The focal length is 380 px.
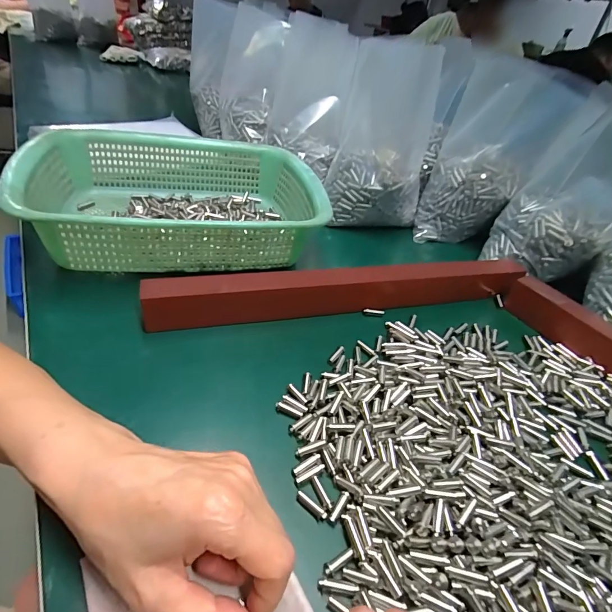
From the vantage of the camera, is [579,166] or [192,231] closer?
[192,231]

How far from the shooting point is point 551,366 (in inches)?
13.60

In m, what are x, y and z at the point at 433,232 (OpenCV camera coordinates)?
(0.178, -0.103, 0.527)

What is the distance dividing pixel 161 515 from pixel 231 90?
686 millimetres

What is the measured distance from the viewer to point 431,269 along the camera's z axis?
39.3 centimetres

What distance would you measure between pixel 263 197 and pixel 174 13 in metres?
1.08

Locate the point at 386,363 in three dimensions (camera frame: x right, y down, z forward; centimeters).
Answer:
(6.8, 4.9, 31.9)

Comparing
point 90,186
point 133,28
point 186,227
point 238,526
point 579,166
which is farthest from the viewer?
point 133,28

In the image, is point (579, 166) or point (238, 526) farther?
point (579, 166)

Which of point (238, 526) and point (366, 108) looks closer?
point (238, 526)

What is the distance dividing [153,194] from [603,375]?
20.89 inches

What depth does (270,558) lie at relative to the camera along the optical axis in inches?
6.30

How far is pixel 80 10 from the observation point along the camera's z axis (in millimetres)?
1254

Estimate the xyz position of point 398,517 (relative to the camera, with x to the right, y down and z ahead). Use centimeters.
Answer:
(5.4, 12.3, 21.9)

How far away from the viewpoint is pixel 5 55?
5.544 ft

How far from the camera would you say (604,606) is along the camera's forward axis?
19.8 centimetres

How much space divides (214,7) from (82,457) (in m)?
0.71

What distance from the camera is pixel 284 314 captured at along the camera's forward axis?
0.36 m

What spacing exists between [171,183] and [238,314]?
0.859 feet

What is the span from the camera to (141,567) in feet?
0.52

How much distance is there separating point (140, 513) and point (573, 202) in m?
0.48

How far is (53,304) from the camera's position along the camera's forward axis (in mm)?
334

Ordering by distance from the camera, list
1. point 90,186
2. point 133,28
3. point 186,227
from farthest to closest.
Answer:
point 133,28 → point 90,186 → point 186,227
